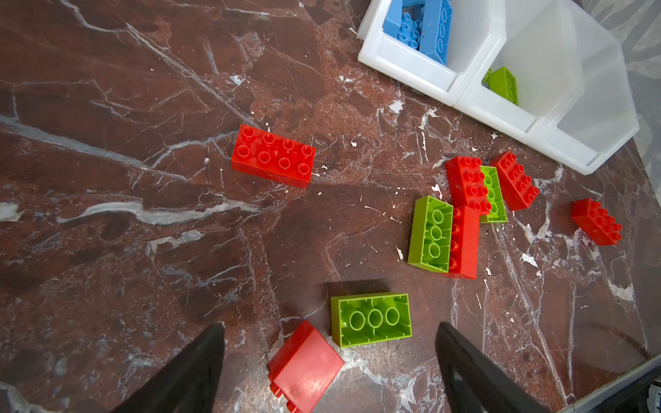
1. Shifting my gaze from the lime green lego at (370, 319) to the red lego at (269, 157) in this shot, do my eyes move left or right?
left
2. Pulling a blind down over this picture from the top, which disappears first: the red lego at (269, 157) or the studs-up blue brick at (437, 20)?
the studs-up blue brick
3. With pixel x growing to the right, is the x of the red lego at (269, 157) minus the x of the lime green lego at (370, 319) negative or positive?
negative
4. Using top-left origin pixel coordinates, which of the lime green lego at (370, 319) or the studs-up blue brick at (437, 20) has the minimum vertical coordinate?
the studs-up blue brick
